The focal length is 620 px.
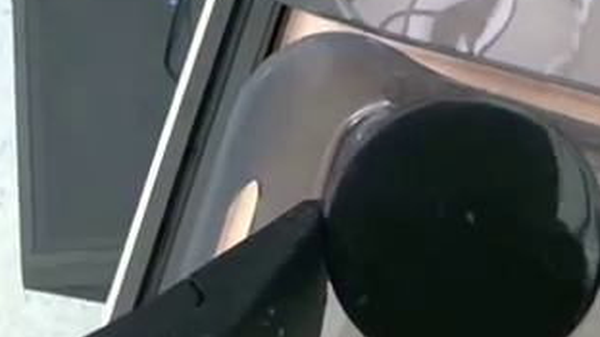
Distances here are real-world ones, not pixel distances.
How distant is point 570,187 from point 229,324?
0.05 metres

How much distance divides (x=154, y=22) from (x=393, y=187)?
1.821 feet

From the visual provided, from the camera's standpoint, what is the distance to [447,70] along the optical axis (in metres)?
0.20

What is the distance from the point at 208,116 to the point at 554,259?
0.15 meters

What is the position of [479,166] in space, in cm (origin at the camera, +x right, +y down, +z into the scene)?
(2.7, 0.0, 9.1)

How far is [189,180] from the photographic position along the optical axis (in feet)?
0.71

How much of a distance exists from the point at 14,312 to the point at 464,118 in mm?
1269

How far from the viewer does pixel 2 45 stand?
3.975ft

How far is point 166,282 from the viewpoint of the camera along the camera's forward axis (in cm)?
21.5

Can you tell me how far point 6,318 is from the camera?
4.016 ft

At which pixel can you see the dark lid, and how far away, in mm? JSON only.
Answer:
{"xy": [464, 235], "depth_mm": 91}

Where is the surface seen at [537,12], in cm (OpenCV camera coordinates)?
(7.9, -5.2, 19.6)

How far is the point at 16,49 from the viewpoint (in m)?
0.65

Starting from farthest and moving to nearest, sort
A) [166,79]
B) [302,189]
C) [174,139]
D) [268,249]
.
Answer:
[166,79]
[174,139]
[302,189]
[268,249]

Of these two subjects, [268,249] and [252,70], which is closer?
[268,249]

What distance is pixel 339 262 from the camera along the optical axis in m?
0.10

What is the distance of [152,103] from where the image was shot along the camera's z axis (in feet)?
2.00

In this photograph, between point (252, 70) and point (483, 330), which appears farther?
point (252, 70)
